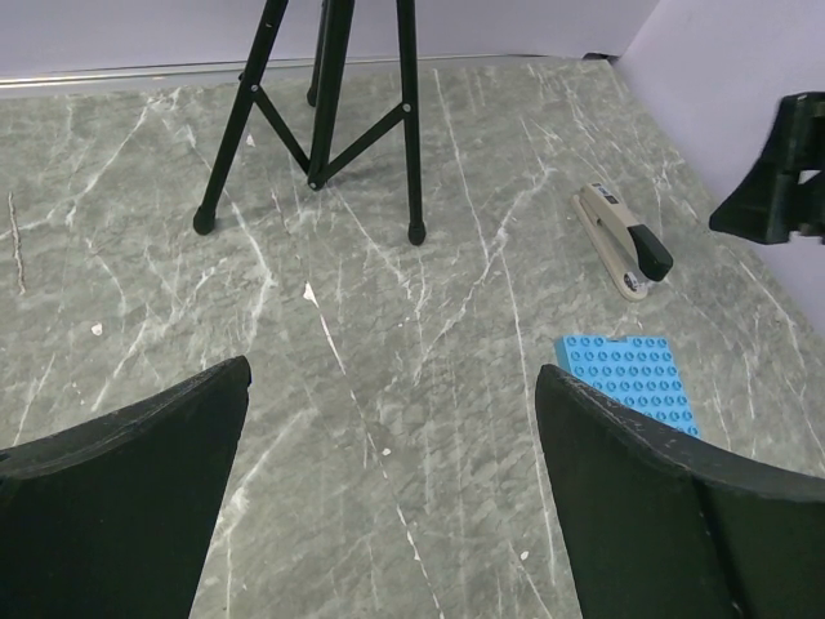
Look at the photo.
**What width must the gripper clear to close on the stapler at (637, 261)?**
6.0 cm, roughly.

**How far apart, point to point, are the tripod at (330, 70) and the blue tray at (634, 370)?**
I get 40.2 cm.

**depth from camera for the tripod**
Somewhere near 40.9 cm.

